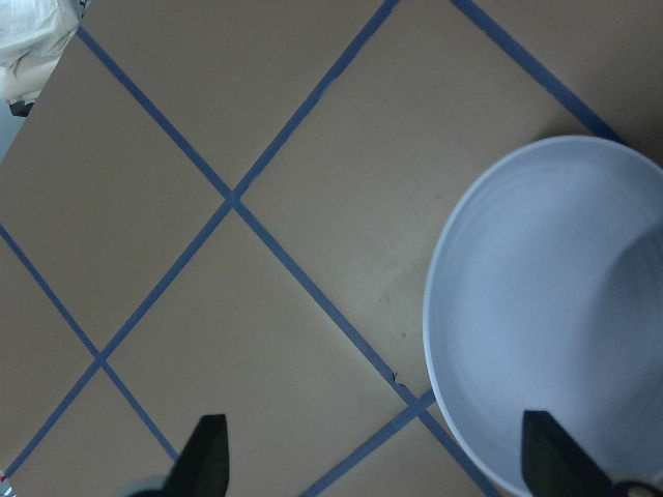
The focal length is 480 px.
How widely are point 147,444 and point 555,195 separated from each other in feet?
1.468

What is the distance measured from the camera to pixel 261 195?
41.3 centimetres

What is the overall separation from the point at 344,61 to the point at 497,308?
219mm

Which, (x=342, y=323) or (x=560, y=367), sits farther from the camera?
(x=342, y=323)

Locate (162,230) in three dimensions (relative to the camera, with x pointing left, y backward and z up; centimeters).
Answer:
(16.2, -45.4, 1.9)

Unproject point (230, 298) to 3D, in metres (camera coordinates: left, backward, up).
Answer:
(0.094, -0.436, -0.044)

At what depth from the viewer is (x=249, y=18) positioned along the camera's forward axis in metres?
0.399

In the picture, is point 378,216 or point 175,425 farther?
point 175,425

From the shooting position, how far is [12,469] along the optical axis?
1.871ft

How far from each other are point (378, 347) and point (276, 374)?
10.0 centimetres

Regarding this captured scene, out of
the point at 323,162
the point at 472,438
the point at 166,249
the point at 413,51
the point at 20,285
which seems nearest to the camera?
the point at 472,438

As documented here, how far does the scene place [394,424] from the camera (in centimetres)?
39.5

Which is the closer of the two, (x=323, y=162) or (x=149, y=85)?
(x=323, y=162)

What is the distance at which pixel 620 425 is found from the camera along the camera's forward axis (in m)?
0.295

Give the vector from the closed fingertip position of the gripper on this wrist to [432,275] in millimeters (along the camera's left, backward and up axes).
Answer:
(-39, -93, 44)

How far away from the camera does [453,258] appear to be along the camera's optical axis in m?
0.278

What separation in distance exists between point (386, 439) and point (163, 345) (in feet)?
0.759

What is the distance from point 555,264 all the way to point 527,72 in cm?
13.5

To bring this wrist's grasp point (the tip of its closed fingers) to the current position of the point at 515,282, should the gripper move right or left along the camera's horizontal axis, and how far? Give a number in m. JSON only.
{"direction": "right", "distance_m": 0.102}

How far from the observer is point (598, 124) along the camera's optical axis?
12.60 inches

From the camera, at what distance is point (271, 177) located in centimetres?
40.8

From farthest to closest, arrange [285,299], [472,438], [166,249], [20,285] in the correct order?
1. [20,285]
2. [166,249]
3. [285,299]
4. [472,438]

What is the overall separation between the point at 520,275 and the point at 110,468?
1.537 ft

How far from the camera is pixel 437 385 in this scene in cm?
25.2

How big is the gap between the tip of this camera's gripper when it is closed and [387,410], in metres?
0.249

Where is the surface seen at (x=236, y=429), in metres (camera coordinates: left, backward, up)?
(0.091, -0.450, -0.168)

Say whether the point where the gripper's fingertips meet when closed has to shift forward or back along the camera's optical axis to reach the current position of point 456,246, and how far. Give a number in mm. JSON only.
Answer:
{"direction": "forward", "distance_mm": 117}
